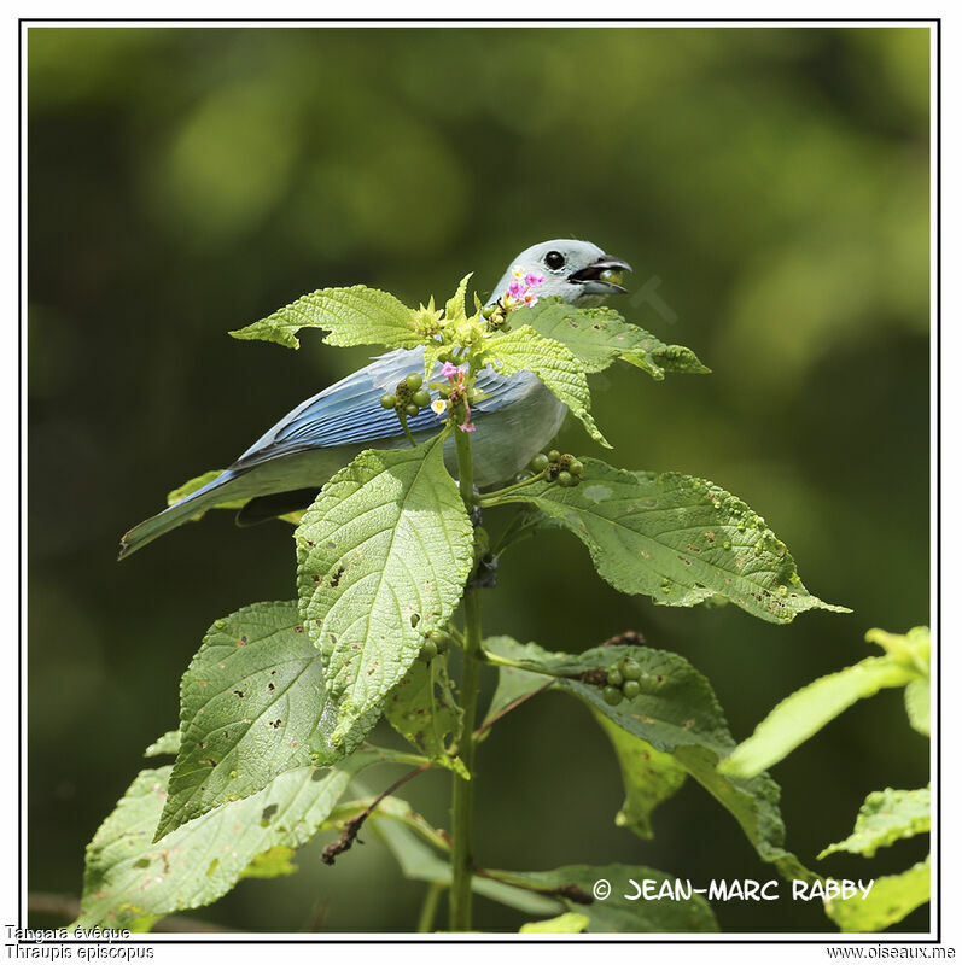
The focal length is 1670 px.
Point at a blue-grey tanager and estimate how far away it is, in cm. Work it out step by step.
Position in the image: (378, 427)
Endpoints: (121, 554), (628, 268)
Size in pixels = sqrt((628 - 121)**2 + (554 - 268)**2) = 582 px
True size ~ 16.8 cm
Depth = focal length * true size / size in pixels = 1670 * 16.8 / 582 = 48.2 cm
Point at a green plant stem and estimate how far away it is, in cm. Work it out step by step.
Position in the image: (467, 727)
Endpoints: (460, 930), (467, 434)
Size in pixels = sqrt((467 - 460)**2 + (930 - 434)**2) = 496 px
True size ~ 12.3 cm
Depth = focal length * true size / size in pixels = 1670 * 12.3 / 496 = 41.4 cm
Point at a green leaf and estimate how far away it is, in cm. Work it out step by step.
Position in the image: (674, 538)
Endpoints: (493, 495), (844, 610)
Size in pixels = sqrt((844 - 493)**2 + (610 - 495)**2) = 369 px
True size ~ 8.8 cm
Depth = focal length * true size / size in pixels = 1670 * 8.8 / 369 = 39.8 cm
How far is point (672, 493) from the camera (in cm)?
40.2
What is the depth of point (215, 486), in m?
0.461
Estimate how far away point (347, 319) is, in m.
0.380
